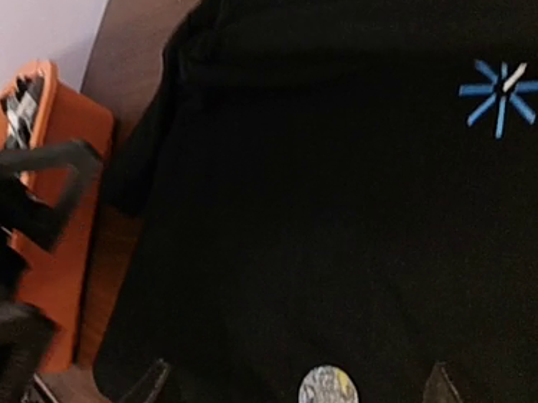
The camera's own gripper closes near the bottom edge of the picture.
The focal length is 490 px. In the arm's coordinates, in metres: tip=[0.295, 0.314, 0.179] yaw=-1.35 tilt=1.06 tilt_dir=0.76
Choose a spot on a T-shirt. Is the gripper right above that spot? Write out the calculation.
T-shirt: at (445, 136)
Spot straight below the gripper: (529, 348)
Gap right in the picture ≈ -0.032 m
Gap up in the picture ≈ 0.119 m
Picture right, in the arm's axes = (cos(yaw), sin(yaw)) = (cos(-1.35), sin(-1.35)) = (0.219, -0.976)
Picture up, in the arm's axes = (-sin(yaw), cos(yaw)) = (0.976, 0.219)
Move = gap right × picture right + gap up × picture up = -0.032 × (0.219, -0.976) + 0.119 × (0.976, 0.219) = (0.109, 0.057) m
Goal = tip + move = (0.295, 0.314) + (0.109, 0.057) = (0.404, 0.371) m
Length of the move = √(0.109² + 0.057²) = 0.123 m
Lined up (within 0.02 m)? 0.123 ≥ 0.02, so no
